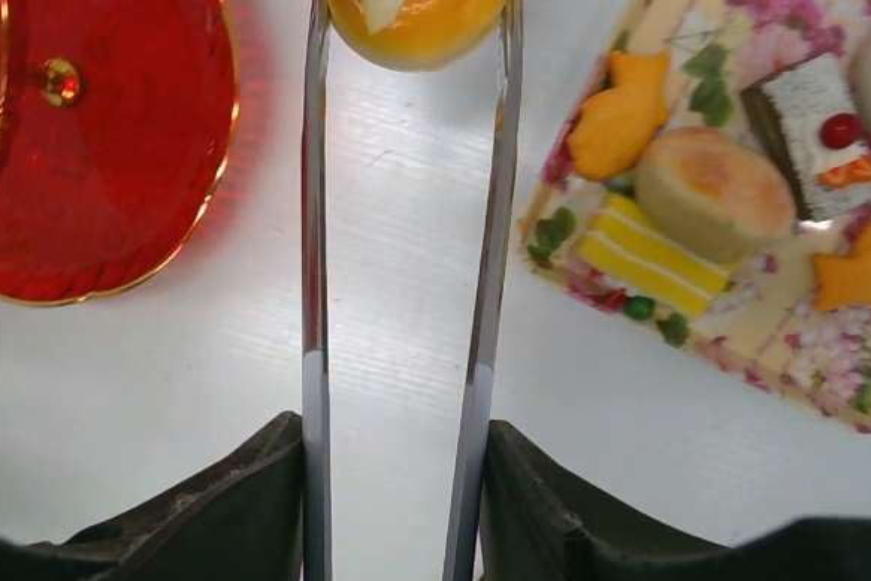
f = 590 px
Input: In this photo, is the gripper on the left or the right side of the round brown bun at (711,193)?
Output: left
Input: Which way sideways should the red cherry move so that it sits halfway across the photo horizontally?
Output: left
Input: Would a 0.09 m advance along the gripper axis leave the fingertips short of the level of the red cherry? Yes or no?
Output: yes
